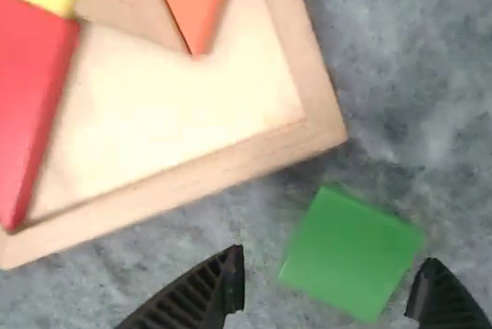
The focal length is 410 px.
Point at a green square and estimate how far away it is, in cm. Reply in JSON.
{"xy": [349, 253], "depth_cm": 13.1}
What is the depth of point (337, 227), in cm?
12.9
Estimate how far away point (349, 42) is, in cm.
12.4
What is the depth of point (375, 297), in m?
0.13
